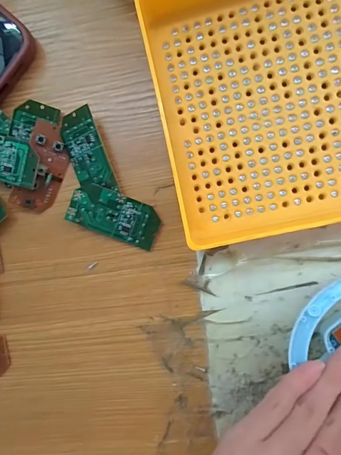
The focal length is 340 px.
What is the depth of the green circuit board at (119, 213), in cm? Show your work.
Edges: (71, 198), (159, 231)
Actual size: about 6.2 cm
Apparent size = sqrt((159 - 71)^2 + (231 - 198)^2) = 94 px
Distance from the camera = focal length * actual size / apparent size = 340 * 6.2 / 94 = 22.4 cm
